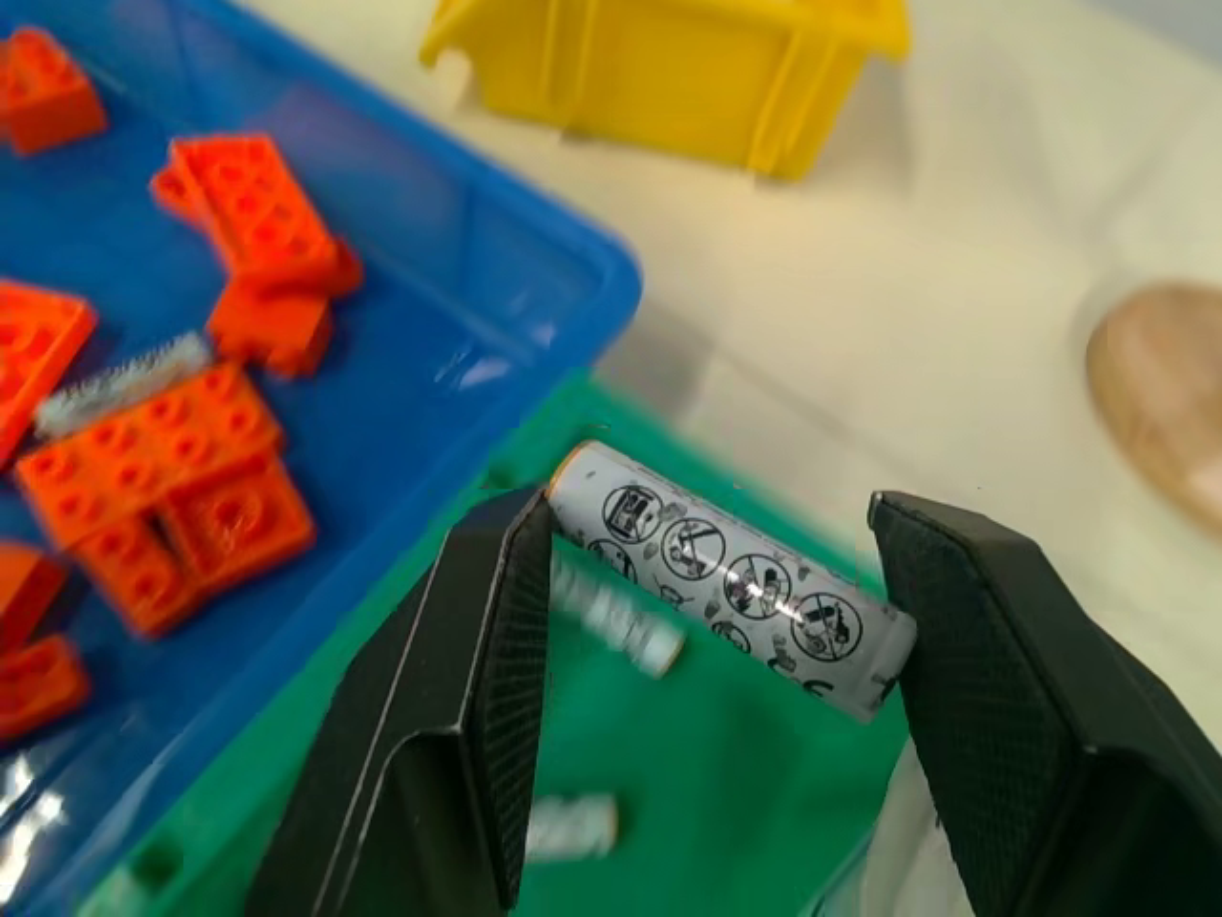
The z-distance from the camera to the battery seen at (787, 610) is 8.7cm.
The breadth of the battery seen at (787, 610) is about 1.3cm.
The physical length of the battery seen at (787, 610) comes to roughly 4.7cm.
